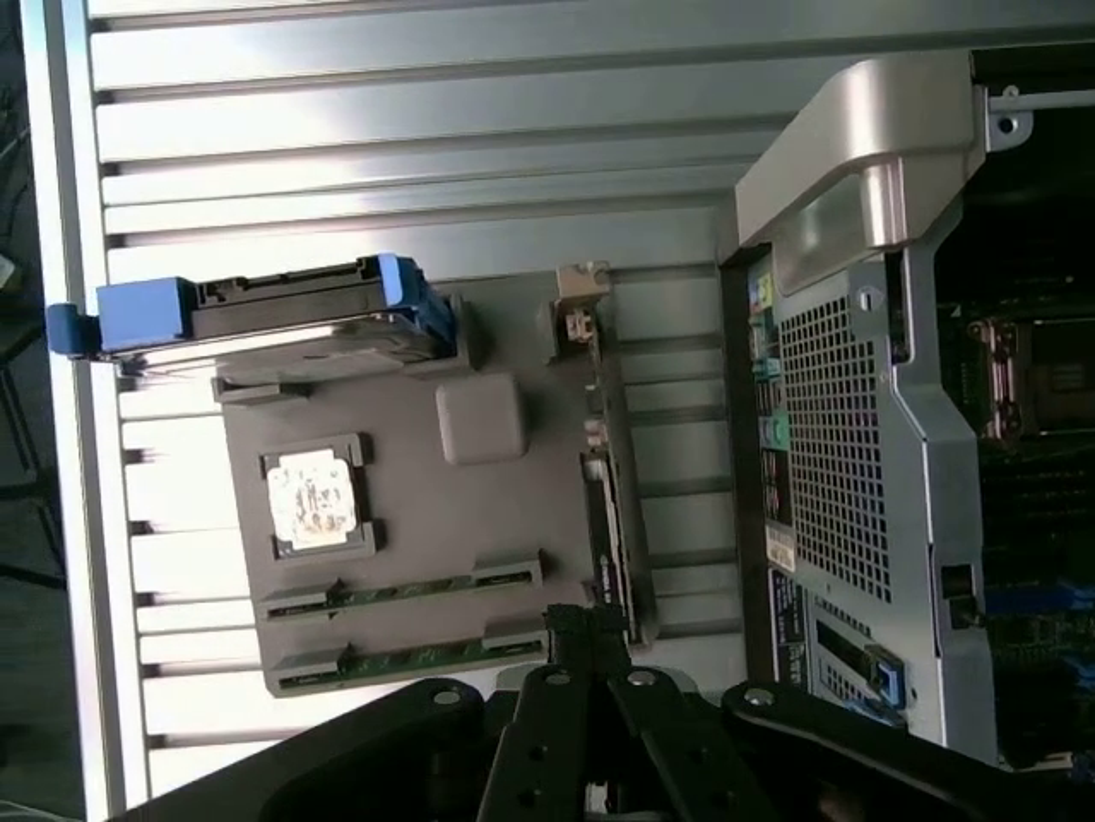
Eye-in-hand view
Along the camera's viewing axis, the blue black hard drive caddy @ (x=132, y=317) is twenty-one centimetres out.
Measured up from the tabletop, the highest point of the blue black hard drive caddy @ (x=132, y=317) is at seventeen centimetres.
